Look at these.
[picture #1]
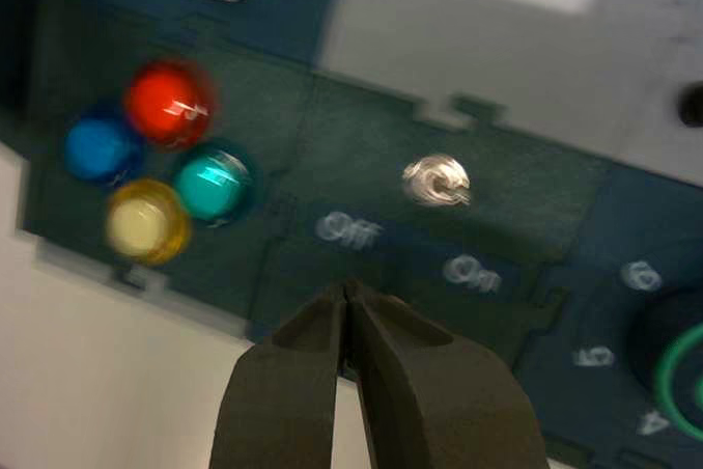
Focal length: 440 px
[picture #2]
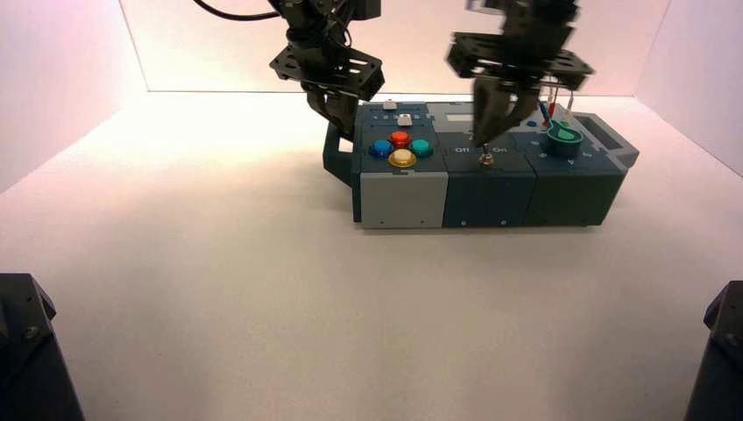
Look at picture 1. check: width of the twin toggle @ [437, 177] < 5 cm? yes
